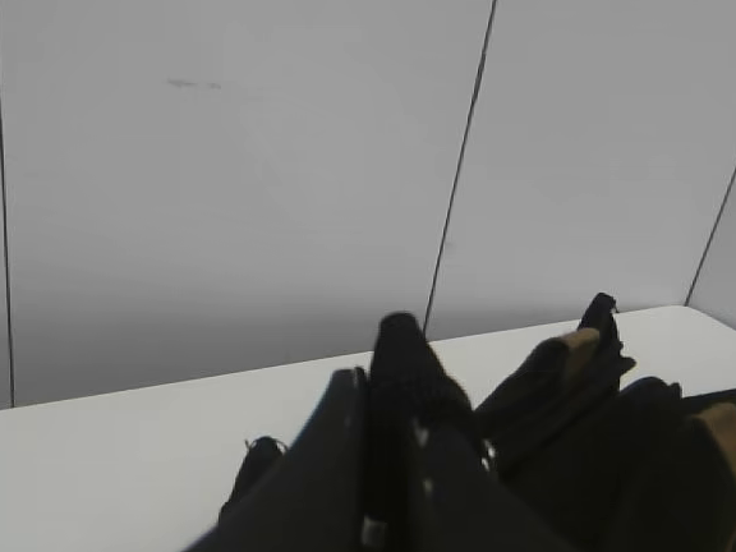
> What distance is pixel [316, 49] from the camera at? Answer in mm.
510 millimeters
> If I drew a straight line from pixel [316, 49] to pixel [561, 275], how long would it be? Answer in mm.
396 millimeters
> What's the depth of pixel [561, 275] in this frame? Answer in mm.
734 millimeters
